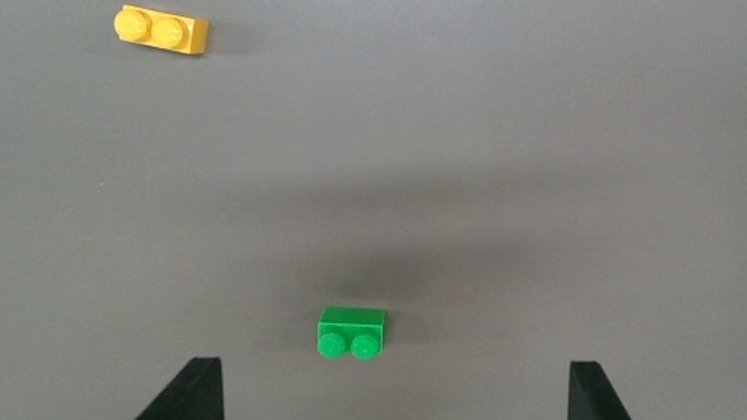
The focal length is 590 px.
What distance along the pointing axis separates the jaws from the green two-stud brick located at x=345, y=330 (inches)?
15.3 inches.

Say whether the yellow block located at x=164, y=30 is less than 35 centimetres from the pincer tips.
Nope.

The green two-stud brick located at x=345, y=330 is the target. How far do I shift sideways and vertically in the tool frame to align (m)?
Left: 0.077 metres, down: 0.144 metres.

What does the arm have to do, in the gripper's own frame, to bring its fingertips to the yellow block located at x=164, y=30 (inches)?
Left: 8.9 inches, up: 5.4 inches, forward: 14.0 inches.

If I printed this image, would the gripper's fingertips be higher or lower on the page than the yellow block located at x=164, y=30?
Lower.

